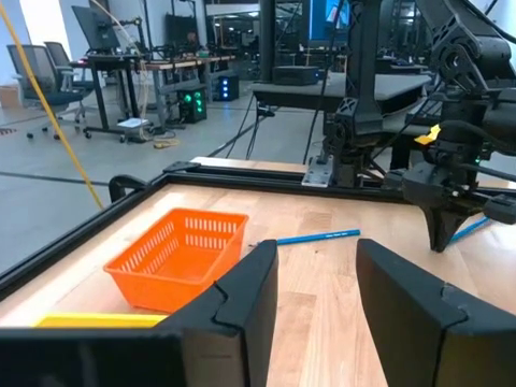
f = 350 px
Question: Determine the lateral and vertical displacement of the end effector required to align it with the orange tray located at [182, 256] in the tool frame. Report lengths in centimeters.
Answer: 15.6 to the left; 18.3 down

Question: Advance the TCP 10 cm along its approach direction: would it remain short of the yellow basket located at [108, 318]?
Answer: yes

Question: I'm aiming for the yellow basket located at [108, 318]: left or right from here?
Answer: left

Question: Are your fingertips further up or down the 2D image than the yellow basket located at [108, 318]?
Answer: up

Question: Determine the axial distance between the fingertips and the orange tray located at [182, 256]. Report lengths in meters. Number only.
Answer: 0.320

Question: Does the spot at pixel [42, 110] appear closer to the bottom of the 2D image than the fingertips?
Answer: no

